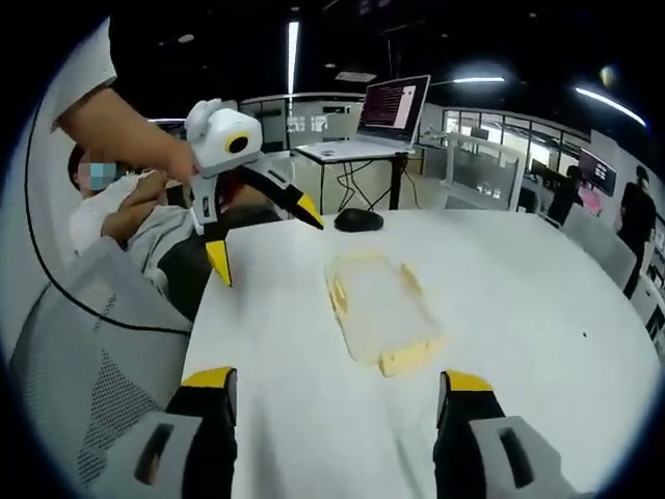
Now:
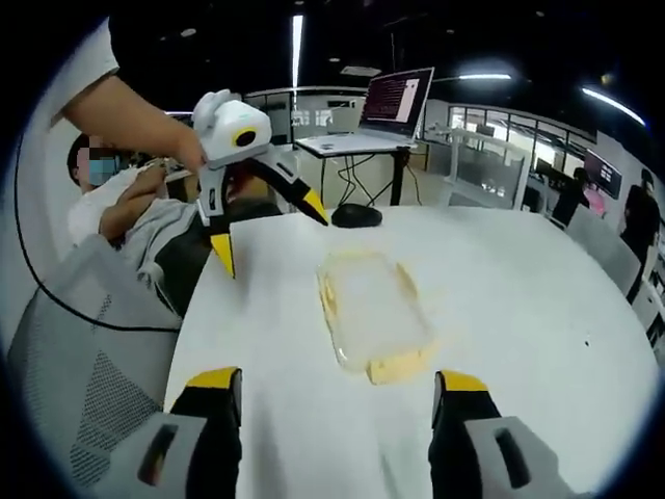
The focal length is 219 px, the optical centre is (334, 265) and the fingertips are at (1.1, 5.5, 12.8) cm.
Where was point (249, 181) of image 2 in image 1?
[241, 189]
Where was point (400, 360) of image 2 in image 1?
[410, 352]
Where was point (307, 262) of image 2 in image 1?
[305, 267]
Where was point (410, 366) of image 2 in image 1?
[420, 359]
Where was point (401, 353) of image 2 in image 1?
[409, 347]
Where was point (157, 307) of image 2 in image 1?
[167, 308]
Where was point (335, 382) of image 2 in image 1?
[345, 376]
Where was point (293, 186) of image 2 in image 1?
[286, 192]
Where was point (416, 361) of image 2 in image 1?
[424, 352]
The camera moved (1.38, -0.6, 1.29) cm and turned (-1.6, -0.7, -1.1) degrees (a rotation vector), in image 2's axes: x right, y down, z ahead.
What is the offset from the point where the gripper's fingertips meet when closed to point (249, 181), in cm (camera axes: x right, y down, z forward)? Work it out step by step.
Match in image 1: (241, 189)
Lens distortion: too large to triangulate
Estimated depth: about 26.1 cm
Right of the camera: about -11.3 cm
Down from the camera: about -11.3 cm
From the fingertips = (right, down, depth) - fingertips = (-11.3, -11.3, 26.1) - (1.1, 5.5, 12.8) = (-12.4, -16.8, 13.3) cm
Would closing now pinch that exact spot? no
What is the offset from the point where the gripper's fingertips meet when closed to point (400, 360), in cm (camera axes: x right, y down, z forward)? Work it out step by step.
Match in image 1: (410, 352)
Lens distortion: small
With the camera's turn undone = (410, 352) rotated by (1.6, 0.7, 1.1) degrees = (411, 347)
Disparity in y = 347 - 360 = -13 px
Pixels from centre = 347 - 265 = 82 px
Depth = (focal length * move down - pixels from centre * move ahead) / disparity = (219 * (-0.6) - 82 * 1.29) / (-13) = (-131.4 - 105.78) / (-13) = -237.18 / (-13) = 18.2 cm
Right of the camera: about 6.1 cm
Down from the camera: about 8.7 cm
From the fingertips = (right, down, depth) - fingertips = (6.1, 8.7, 18.2) - (1.1, 5.5, 12.8) = (5.0, 3.2, 5.4) cm
Would closing now pinch that exact spot? no
